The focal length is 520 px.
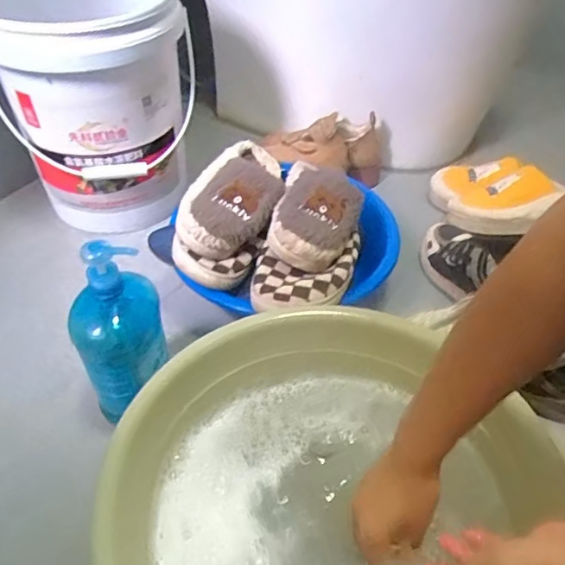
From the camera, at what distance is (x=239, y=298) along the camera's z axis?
703 millimetres

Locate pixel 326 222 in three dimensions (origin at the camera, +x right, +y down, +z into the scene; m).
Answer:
(0.058, -0.078, 0.690)

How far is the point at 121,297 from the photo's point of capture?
22.06 inches

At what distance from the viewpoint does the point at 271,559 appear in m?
0.474

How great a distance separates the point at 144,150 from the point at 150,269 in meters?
0.192

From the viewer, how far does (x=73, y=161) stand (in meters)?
0.810

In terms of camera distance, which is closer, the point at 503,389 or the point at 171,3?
the point at 503,389

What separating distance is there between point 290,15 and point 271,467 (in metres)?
0.874

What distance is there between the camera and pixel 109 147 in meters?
0.804

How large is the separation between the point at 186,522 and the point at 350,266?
0.367 m

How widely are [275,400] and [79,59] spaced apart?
1.664 feet

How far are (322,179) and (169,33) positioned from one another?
1.007ft

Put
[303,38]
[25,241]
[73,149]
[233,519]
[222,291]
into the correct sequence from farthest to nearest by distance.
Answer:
[303,38] → [25,241] → [73,149] → [222,291] → [233,519]

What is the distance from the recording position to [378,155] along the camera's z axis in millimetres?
1000

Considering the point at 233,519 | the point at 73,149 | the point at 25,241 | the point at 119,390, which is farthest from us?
the point at 25,241

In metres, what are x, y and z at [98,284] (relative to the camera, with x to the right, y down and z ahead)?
(-0.188, 0.003, 0.535)

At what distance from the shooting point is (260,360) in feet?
1.956

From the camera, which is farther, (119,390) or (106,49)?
(106,49)

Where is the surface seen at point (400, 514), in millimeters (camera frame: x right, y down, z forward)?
(101, 199, 442)

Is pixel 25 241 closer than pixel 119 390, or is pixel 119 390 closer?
pixel 119 390

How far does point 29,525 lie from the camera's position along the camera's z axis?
573 millimetres

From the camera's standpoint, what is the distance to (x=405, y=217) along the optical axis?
3.468 ft

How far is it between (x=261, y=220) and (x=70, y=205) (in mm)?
375
